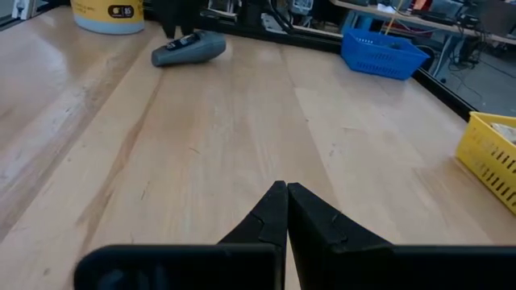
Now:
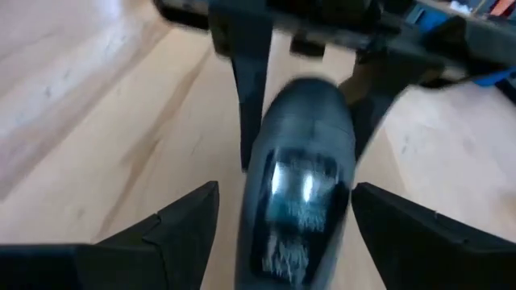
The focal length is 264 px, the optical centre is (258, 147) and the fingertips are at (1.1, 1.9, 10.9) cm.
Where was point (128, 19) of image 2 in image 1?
[72, 90]
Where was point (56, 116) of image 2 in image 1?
[14, 194]
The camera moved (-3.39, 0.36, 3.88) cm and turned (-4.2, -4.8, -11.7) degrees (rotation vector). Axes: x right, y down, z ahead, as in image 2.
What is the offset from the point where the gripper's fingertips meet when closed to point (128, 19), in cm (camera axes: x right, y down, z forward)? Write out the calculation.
Match in image 1: (72, 90)
Lens distortion: small
Without the rotation = (72, 90) rotated by (4.2, 4.8, 11.7) degrees = (116, 39)
Shift in y = 39 - 19 = 20 px
Pixels from centre = 39 - 147 = -108 px
Depth = (focal length × move down - pixels from centre × move ahead) / shift = (264 × 0.36 - (-108) × 3.88) / 20 = (95.04 - (-419.04)) / 20 = 514.08 / 20 = 25.7 cm
Right of the camera ≈ -12.8 cm
Down from the camera ≈ -12.6 cm
From the fingertips = (right, down, depth) - fingertips = (-12.8, -12.6, 25.7) - (1.1, 1.9, 10.9) = (-13.9, -14.5, 14.8) cm
Between the fingers? no
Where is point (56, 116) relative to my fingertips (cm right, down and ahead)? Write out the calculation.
Match in image 1: (14, 194)
Lens distortion: small
Without the rotation = (14, 194) rotated by (4.2, 4.8, 11.7) degrees = (51, 127)
Shift in y = 127 - 116 = 11 px
Pixels from centre = 127 - 147 = -20 px
Depth = (focal length × move down - pixels from centre × move ahead) / shift = (264 × 0.36 - (-20) × 3.88) / 11 = (95.04 - (-77.6)) / 11 = 172.64 / 11 = 15.7 cm
Right of the camera ≈ -12.2 cm
Down from the camera ≈ -1.9 cm
From the fingertips = (right, down, depth) - fingertips = (-12.2, -1.9, 15.7) - (1.1, 1.9, 10.9) = (-13.3, -3.8, 4.8) cm
Between the fingers? no
